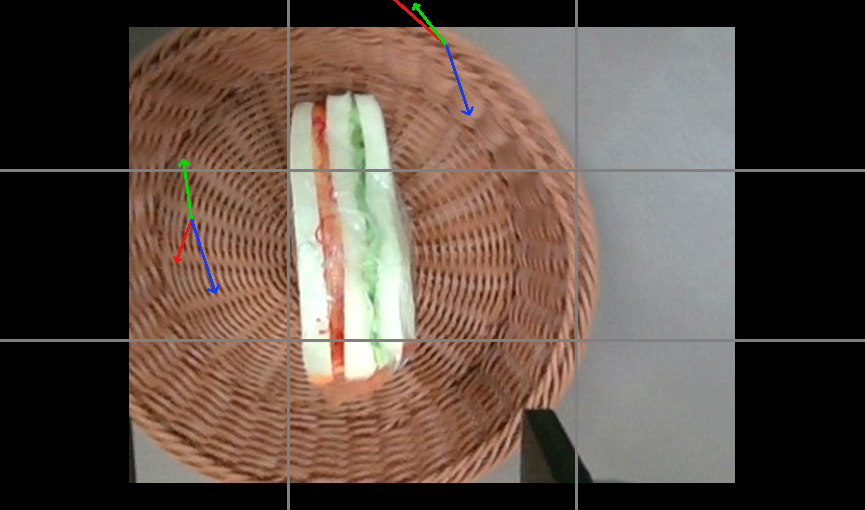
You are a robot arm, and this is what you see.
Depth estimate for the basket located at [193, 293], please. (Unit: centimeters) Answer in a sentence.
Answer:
The camera is 40.6 cm from the basket located at [193, 293].
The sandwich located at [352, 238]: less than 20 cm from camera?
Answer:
Nope
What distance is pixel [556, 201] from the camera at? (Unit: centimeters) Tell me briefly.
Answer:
Approximately 33.0 cm.
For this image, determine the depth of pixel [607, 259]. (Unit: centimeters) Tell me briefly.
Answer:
39.9 cm or so.
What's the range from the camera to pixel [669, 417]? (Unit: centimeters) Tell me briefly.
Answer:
43.2 cm from the camera.
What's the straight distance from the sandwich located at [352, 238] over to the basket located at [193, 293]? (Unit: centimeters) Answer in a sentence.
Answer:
The distance is about 14.0 cm.
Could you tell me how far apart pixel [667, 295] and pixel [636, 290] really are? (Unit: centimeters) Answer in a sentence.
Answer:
It's about 1.9 cm.
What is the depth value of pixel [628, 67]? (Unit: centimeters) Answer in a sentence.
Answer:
The camera is 36.2 cm from pixel [628, 67].
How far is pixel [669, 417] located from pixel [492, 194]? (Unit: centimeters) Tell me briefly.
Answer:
About 18.7 cm apart.
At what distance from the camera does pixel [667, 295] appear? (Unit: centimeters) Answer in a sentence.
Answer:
Its depth is about 40.5 cm.
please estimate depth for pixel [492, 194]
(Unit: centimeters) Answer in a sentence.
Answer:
The camera is 37.6 cm from pixel [492, 194].
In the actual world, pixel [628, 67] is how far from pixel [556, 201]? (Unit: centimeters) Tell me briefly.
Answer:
Somewhere around 9.6 cm.
